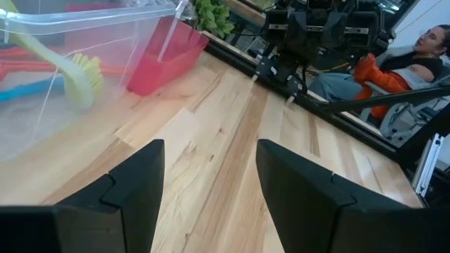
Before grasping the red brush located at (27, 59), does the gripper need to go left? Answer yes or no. yes
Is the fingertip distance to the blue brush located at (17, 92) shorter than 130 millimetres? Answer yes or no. no
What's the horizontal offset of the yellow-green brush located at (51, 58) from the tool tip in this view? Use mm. left by 124 millimetres
